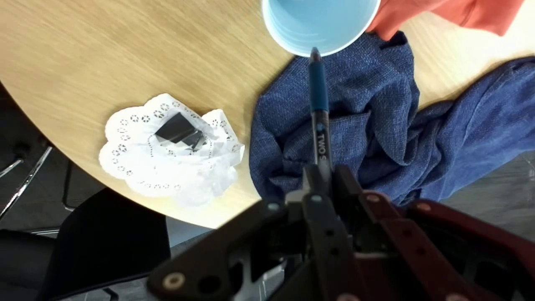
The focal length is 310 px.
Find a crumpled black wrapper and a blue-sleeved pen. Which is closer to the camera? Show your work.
Crumpled black wrapper: at (177, 129), depth ≈ 43.0 cm
Blue-sleeved pen: at (319, 85), depth ≈ 17.9 cm
Depths: 17.9 < 43.0
Closer: blue-sleeved pen
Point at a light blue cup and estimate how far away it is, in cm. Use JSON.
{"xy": [319, 21], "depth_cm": 28.6}
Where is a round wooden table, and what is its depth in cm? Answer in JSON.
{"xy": [188, 46], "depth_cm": 37.6}
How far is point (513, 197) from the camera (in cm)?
227.4
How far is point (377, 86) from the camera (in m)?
0.408
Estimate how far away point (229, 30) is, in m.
0.367
